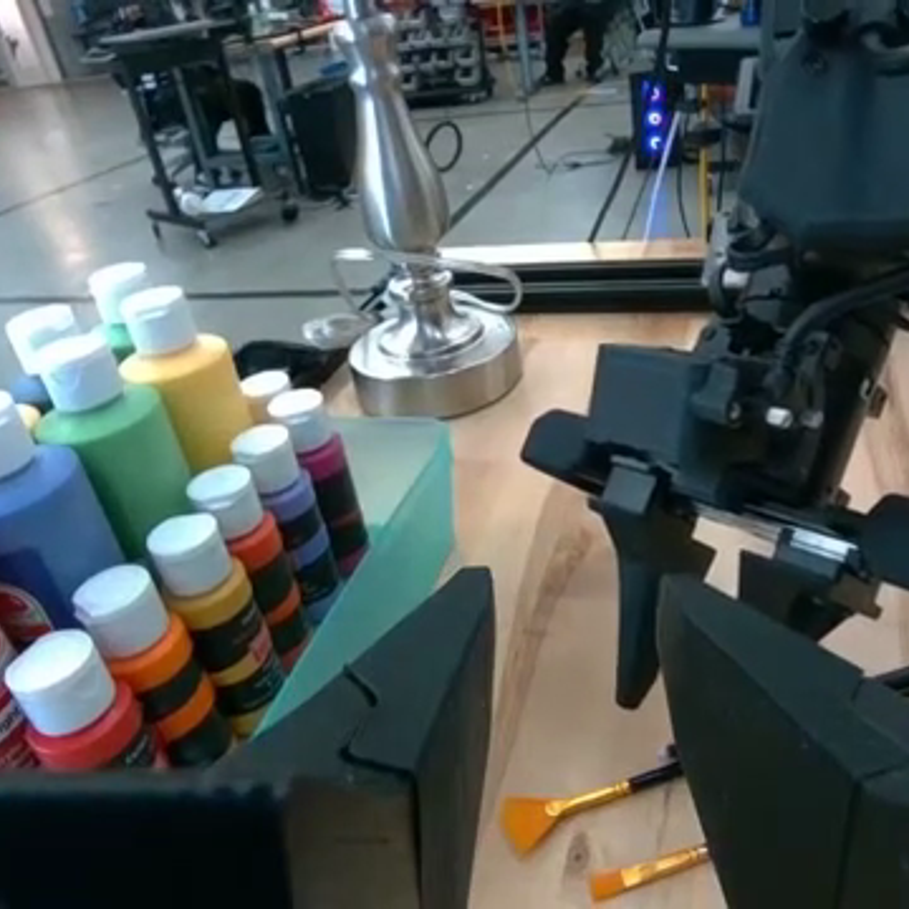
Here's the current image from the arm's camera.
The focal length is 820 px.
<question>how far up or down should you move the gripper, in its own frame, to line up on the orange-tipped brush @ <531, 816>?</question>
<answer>17.1 cm down</answer>
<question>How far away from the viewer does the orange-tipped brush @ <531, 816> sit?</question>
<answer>30.2 cm</answer>
